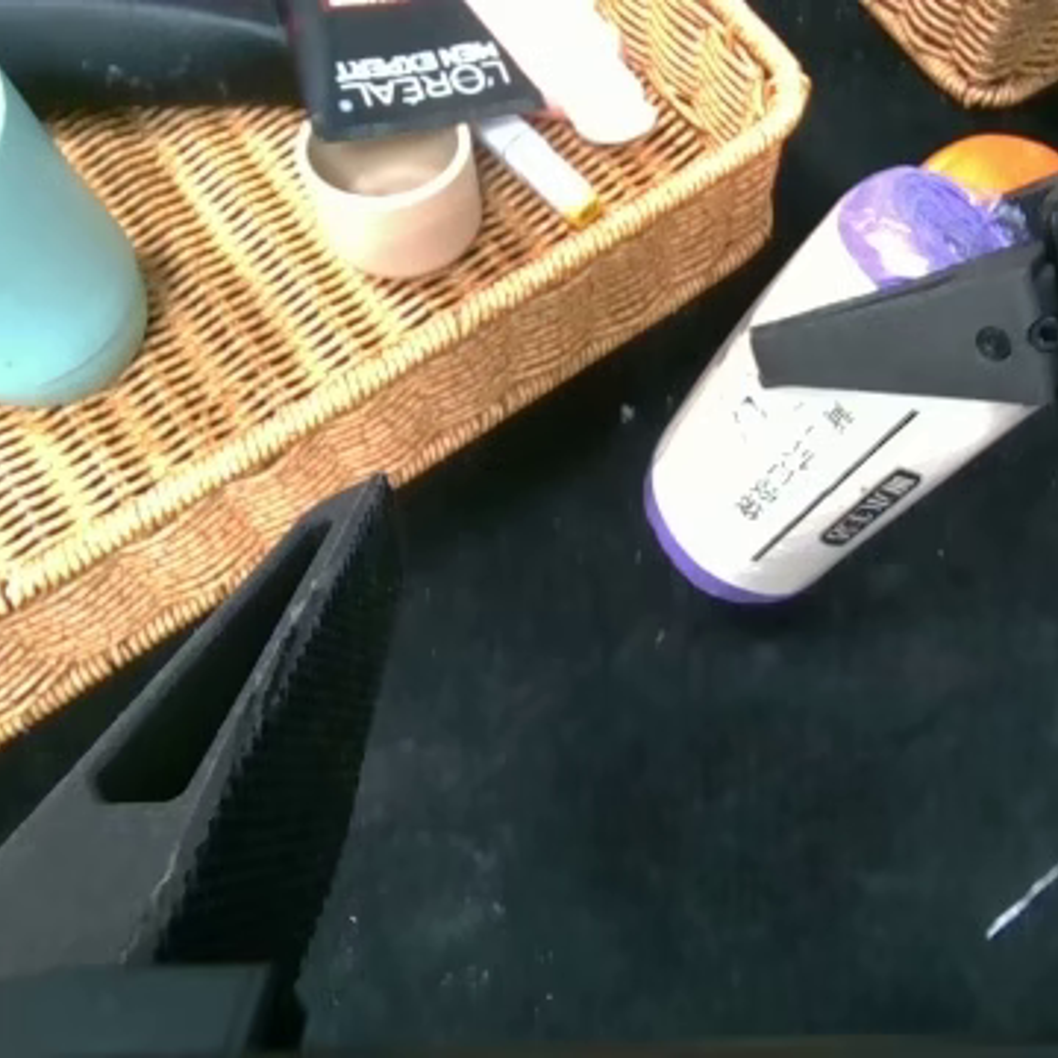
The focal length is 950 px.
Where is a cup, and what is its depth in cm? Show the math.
Location: (395, 195)
Edges: (313, 198), (481, 204)
Span in the image = √((481 - 313)² + (204 - 198)²) = 168 px
Actual span ≈ 5.3 cm
Depth = focal length × actual span / span in the image = 950 × 5.3 / 168 = 30.0 cm
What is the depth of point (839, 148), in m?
0.372
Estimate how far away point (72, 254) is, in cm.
26.8
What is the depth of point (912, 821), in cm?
28.6
